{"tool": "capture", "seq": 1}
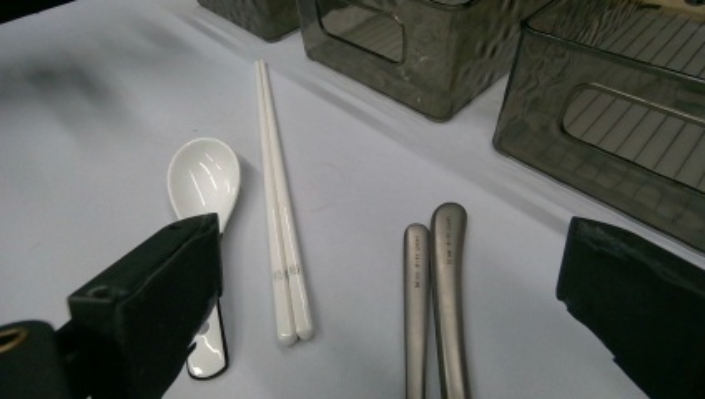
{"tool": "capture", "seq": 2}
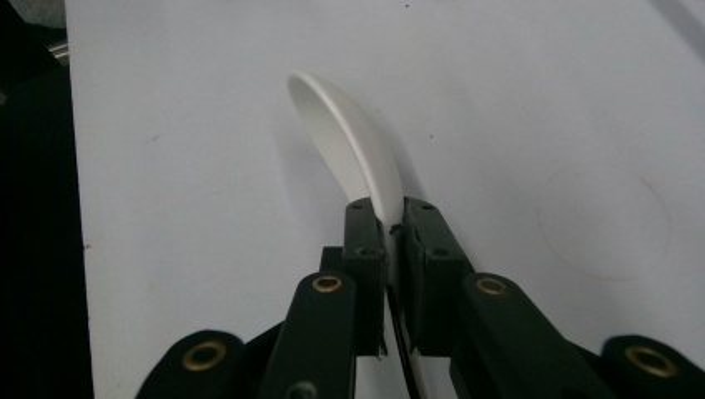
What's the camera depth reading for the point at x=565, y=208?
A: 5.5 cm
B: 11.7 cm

B

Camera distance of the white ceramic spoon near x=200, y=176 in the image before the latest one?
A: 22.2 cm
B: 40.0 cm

A

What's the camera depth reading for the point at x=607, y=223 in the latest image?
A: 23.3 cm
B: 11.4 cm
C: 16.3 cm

B

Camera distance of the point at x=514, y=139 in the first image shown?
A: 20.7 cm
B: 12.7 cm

A

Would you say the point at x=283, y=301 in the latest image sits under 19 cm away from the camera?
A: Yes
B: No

A

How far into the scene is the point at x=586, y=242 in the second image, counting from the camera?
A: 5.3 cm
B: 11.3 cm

B

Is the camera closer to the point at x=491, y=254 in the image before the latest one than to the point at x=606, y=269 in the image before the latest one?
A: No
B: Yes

A

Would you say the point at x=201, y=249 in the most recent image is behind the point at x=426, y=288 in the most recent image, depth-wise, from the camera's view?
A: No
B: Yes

B

